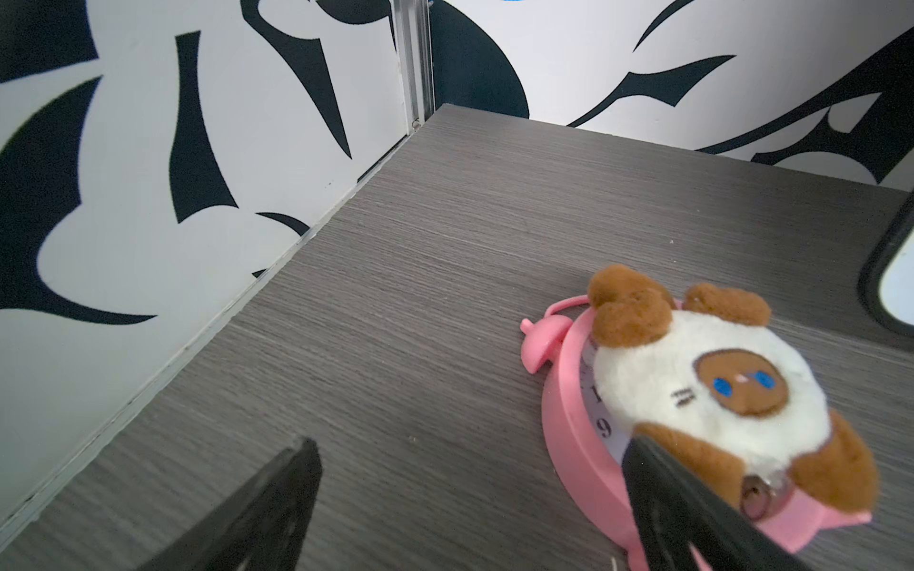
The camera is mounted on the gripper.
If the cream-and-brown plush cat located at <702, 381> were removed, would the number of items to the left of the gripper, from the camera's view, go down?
no
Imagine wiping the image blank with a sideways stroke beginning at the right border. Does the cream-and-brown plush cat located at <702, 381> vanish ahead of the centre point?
yes
